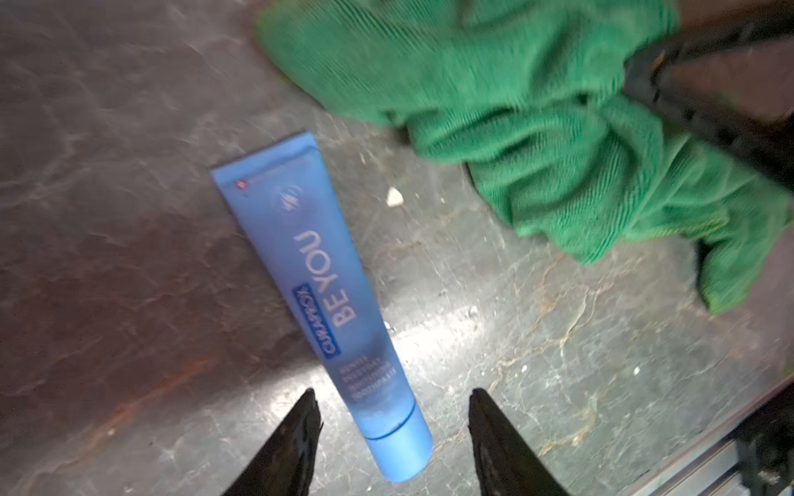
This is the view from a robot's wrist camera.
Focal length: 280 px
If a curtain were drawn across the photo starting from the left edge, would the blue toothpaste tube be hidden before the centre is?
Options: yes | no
yes
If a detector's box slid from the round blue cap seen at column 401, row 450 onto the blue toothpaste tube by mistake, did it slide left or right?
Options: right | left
left
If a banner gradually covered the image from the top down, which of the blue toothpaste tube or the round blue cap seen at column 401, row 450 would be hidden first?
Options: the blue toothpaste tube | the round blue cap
the blue toothpaste tube
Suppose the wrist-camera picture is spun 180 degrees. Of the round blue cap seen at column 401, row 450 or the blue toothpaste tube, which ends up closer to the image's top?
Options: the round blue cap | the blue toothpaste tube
the round blue cap
